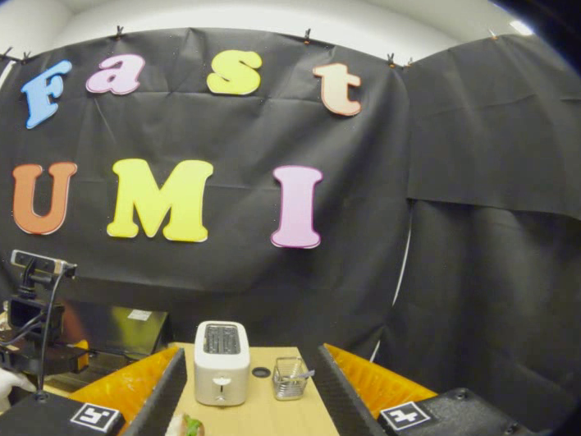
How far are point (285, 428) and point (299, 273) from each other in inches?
21.89

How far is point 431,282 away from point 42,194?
4.633 feet

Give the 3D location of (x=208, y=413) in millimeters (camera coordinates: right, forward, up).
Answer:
(-150, 388, -463)

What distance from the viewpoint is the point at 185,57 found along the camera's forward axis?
78.6 centimetres

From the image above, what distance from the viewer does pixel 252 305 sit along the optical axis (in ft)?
2.69

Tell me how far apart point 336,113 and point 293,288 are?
28.77 inches

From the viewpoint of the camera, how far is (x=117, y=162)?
738 millimetres

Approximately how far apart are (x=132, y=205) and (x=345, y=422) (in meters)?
0.88

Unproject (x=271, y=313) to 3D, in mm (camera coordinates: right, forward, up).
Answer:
(-57, 834, -362)

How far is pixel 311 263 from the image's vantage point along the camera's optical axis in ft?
2.85

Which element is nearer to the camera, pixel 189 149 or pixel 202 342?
pixel 202 342

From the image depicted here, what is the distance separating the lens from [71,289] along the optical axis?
2.126ft

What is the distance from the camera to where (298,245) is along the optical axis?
857mm

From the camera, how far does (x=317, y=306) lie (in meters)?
0.87

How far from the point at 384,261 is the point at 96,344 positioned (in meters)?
0.91

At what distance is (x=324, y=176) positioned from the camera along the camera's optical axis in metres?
0.87

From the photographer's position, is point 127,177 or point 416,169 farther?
point 416,169

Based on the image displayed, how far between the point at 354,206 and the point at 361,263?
0.23m

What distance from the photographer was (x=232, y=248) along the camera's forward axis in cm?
81.6

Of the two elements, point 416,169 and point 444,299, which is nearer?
point 444,299

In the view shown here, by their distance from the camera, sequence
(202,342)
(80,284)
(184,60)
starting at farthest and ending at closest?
(184,60)
(80,284)
(202,342)

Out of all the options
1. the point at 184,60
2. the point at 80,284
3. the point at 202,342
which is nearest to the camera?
the point at 202,342

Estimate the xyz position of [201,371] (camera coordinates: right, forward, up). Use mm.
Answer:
(-160, 403, -333)
